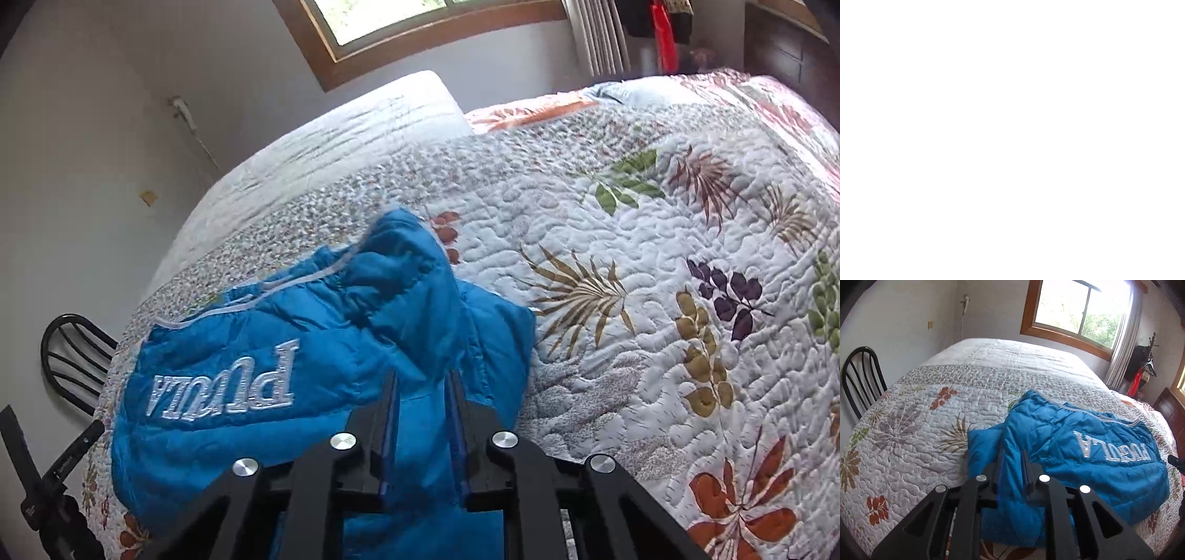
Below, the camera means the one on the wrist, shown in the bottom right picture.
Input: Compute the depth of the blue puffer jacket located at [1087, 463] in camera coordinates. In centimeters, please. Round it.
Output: 16 cm.
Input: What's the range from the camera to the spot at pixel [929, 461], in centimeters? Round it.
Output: 19 cm.
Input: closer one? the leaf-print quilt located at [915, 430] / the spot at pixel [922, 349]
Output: The leaf-print quilt located at [915, 430].
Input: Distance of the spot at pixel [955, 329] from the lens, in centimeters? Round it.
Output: 133 cm.
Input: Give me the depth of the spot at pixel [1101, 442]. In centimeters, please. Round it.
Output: 19 cm.
